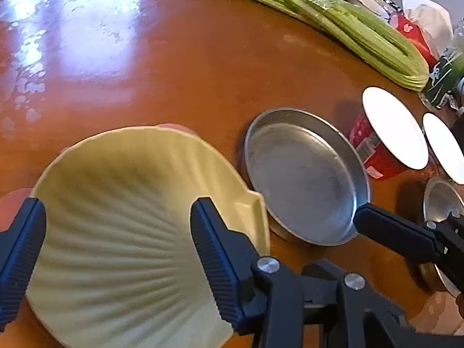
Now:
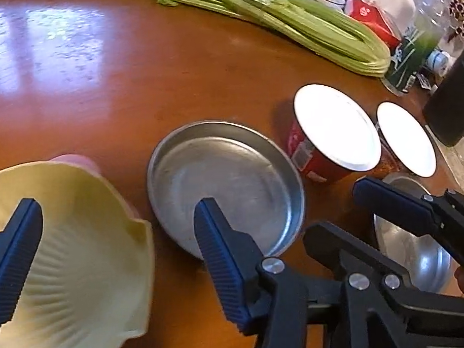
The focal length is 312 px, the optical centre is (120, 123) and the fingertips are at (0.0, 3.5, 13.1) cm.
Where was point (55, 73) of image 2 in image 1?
[129, 46]
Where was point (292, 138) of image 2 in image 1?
[356, 134]
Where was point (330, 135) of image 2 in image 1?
[391, 133]
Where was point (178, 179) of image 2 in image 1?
[261, 161]
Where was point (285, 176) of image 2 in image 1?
[351, 168]
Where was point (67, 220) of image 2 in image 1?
[166, 193]
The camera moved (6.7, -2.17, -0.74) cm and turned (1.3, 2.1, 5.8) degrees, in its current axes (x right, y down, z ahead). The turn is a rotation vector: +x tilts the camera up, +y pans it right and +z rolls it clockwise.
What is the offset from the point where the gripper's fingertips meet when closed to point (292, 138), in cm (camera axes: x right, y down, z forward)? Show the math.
Same point in image 1: (356, 134)
Lens distortion: too large to triangulate
Depth by eye ≈ 27.9 cm
Right of the camera ≈ 17.3 cm
Down from the camera ≈ 1.5 cm
From the fingertips = (right, down, depth) - fingertips = (17.3, 1.5, 27.9) - (0.0, 3.5, 13.1) = (17.3, -2.0, 14.8) cm
Between the fingers? no
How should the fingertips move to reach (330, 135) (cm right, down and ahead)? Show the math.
Same point in image 1: (391, 133)
Lens distortion: too large to triangulate
Depth by eye ≈ 24.1 cm
Right of the camera ≈ 19.4 cm
Down from the camera ≈ 1.1 cm
From the fingertips = (right, down, depth) - fingertips = (19.4, 1.1, 24.1) - (0.0, 3.5, 13.1) = (19.4, -2.4, 11.0) cm
Between the fingers? no
